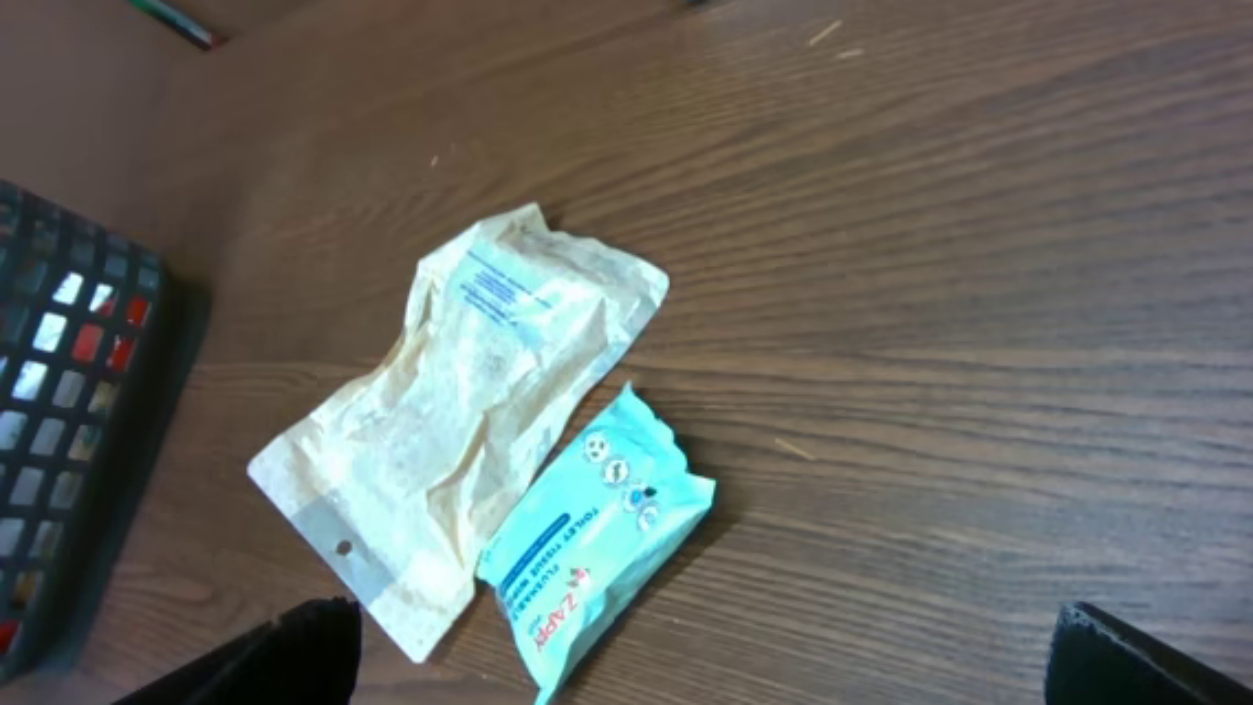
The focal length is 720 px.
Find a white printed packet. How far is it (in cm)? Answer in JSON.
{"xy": [399, 470], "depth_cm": 38.1}
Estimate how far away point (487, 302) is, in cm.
38.5
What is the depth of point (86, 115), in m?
0.828
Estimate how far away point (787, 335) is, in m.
0.313
